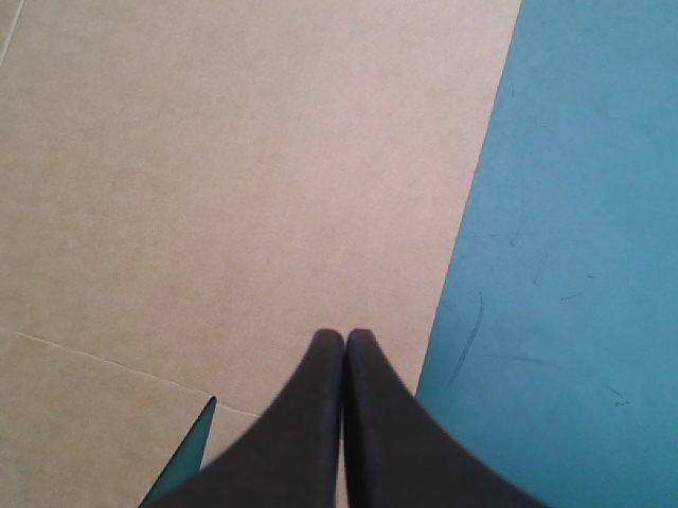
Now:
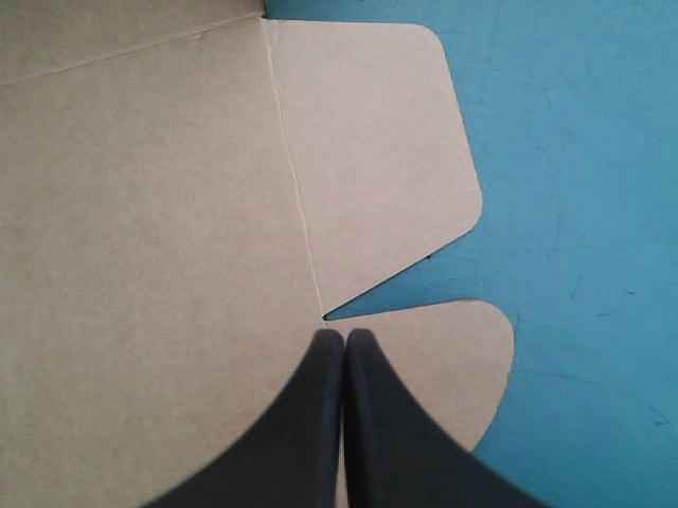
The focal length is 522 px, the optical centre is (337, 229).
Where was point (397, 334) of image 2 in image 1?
[364, 321]
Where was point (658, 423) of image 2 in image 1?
[618, 404]
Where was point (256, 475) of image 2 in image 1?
on the gripper
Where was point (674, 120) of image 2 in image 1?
[634, 107]
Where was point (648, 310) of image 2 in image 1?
[608, 294]
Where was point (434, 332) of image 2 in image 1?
[401, 318]
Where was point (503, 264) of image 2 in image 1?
[468, 249]
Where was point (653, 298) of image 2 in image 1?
[612, 282]
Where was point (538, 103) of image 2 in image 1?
[503, 89]
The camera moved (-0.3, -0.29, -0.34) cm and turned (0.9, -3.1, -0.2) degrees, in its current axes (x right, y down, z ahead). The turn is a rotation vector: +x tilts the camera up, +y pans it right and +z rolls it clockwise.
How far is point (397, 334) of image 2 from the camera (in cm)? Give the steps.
Same point in image 1: (364, 321)
Lens distortion: small
Without the rotation = (364, 321) rotated by (-0.9, 3.1, 0.2) degrees = (392, 330)
Parallax in x = 392 - 397 = -5 px, too small to triangulate
Estimated depth ≈ 27.3 cm
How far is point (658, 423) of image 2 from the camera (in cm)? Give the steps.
Same point in image 1: (618, 404)
Lens distortion: small
Without the rotation = (618, 404) rotated by (-0.9, 3.1, 0.2) degrees = (657, 420)
Parallax in y = 420 - 423 = -3 px, too small to triangulate
Estimated depth ≈ 25.6 cm
